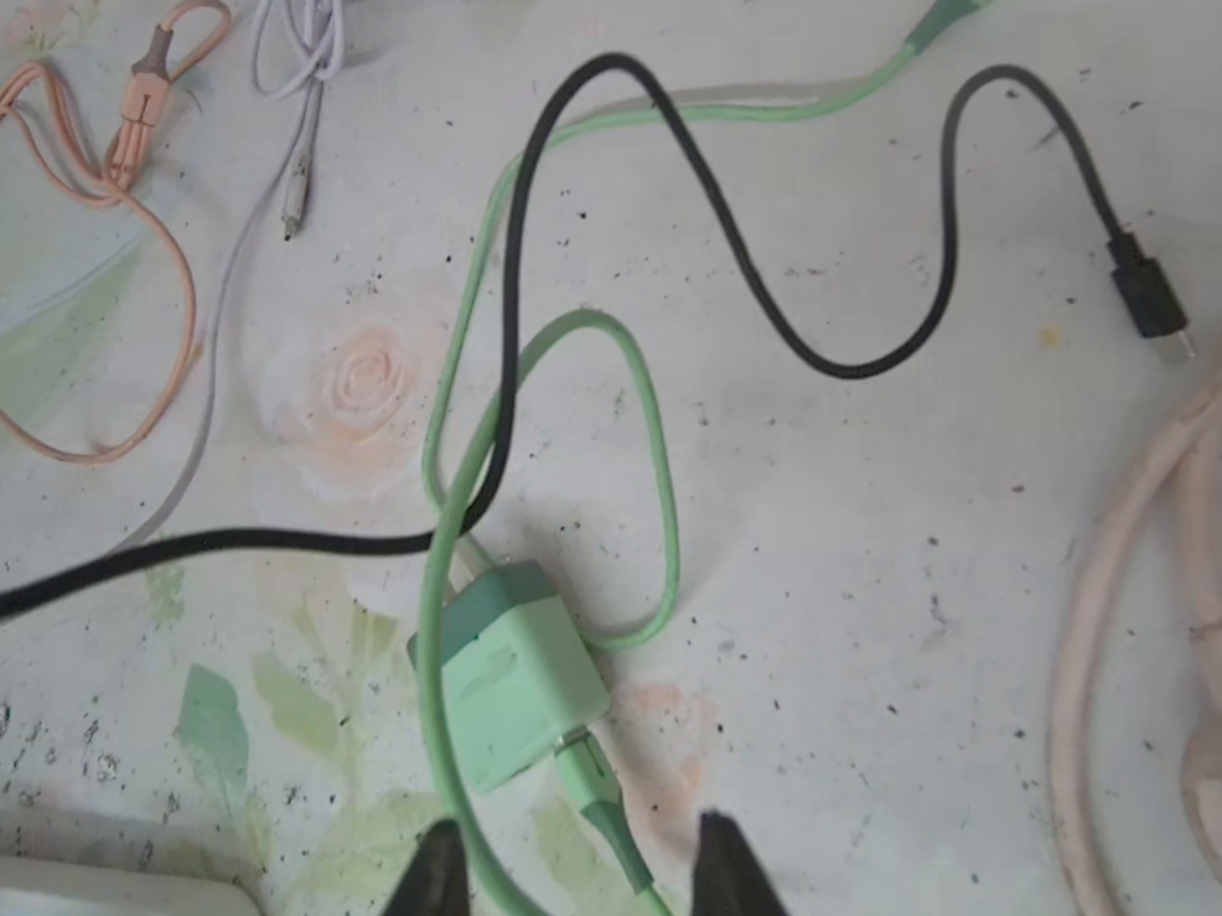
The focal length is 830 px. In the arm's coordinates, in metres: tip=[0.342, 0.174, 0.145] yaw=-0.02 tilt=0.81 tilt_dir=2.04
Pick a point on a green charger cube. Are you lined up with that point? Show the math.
Green charger cube: at (522, 681)
Spot straight below the gripper: (805, 711)
Gap right in the picture ~ -0.066 m
Gap up in the picture ~ 0.008 m
Picture right, in the arm's axes = (cos(yaw), sin(yaw)) = (cos(-0.02), sin(-0.02)) = (1.000, -0.020)
Picture up, in the arm's axes = (-sin(yaw), cos(yaw)) = (0.020, 1.000)
Move = gap right * picture right + gap up * picture up = -0.066 * (1.000, -0.020) + 0.008 * (0.020, 1.000) = (-0.066, 0.009) m
Target = tip + move = (0.342, 0.174) + (-0.066, 0.009) = (0.276, 0.183) m
Distance to move = sqrt((-0.066)**2 + 0.009**2) = 0.067 m
Lined up (within 0.02 m)? 0.067 >= 0.02, so no
